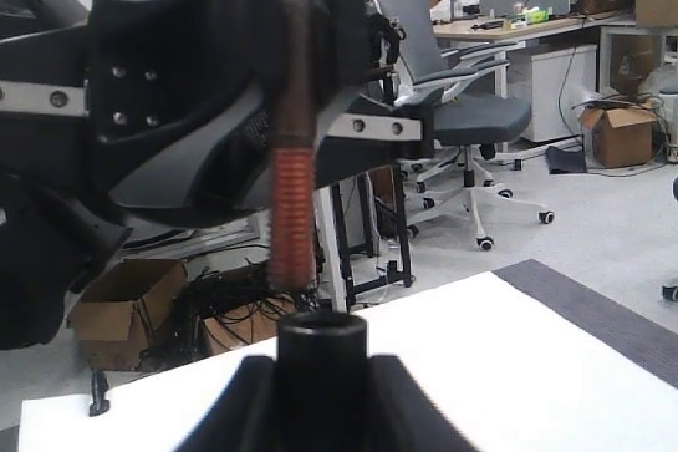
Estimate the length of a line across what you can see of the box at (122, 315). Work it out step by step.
Real size ~ 44.7 cm
Opposite edges: (88, 359), (168, 260)
Size in the image = sqrt((168 - 88)**2 + (359 - 260)**2) = 127 px
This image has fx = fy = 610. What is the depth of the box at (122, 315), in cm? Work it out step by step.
Depth = focal length * real size / size in the image = 610 * 44.7 / 127 = 214.7 cm
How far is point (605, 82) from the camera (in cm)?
344.9
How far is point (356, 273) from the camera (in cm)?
249.3
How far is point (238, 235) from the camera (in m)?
3.058
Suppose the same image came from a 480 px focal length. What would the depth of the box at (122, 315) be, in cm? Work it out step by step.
Depth = focal length * real size / size in the image = 480 * 44.7 / 127 = 168.9 cm
